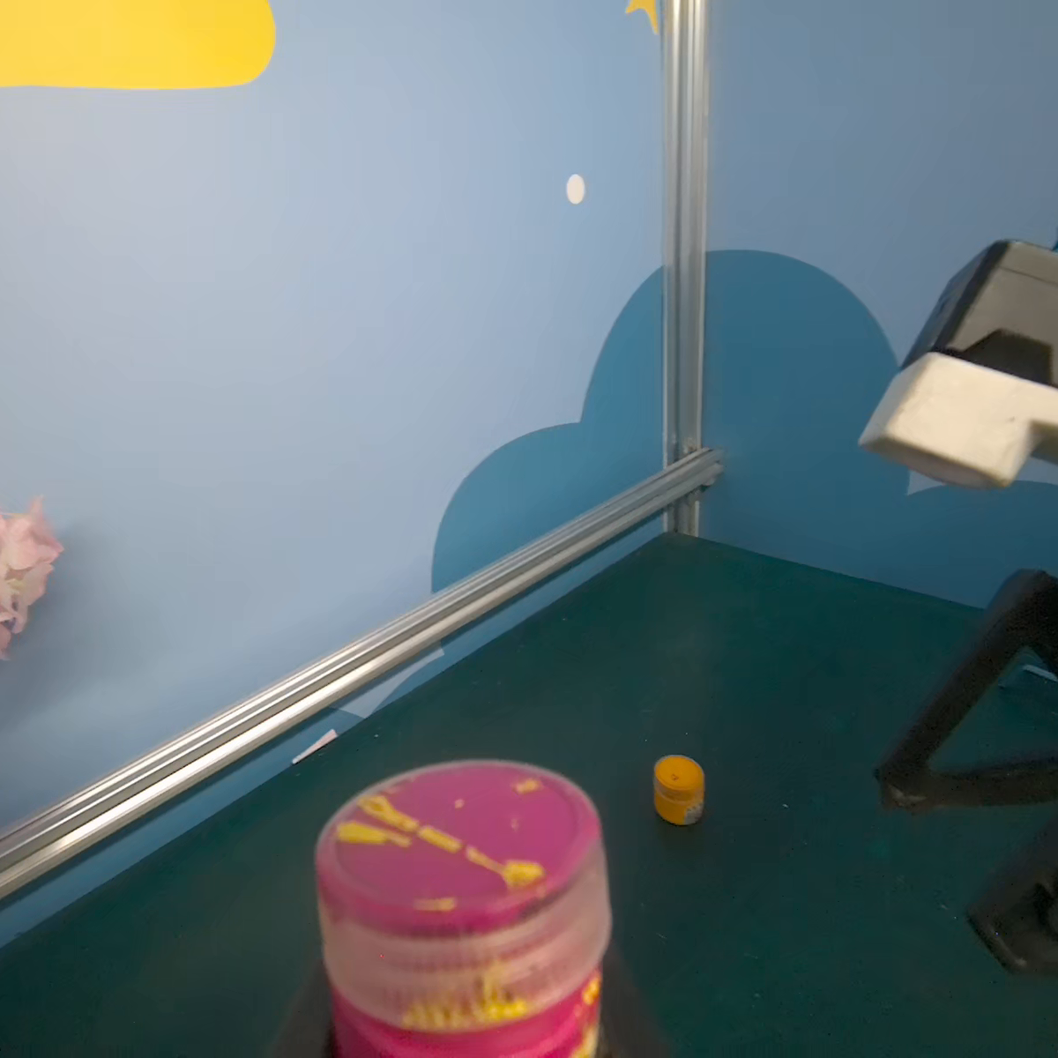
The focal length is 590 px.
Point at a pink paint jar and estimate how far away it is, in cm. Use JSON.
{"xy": [460, 997], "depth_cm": 6.2}
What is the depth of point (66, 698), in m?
0.434
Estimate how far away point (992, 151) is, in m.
0.465
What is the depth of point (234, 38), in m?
0.380
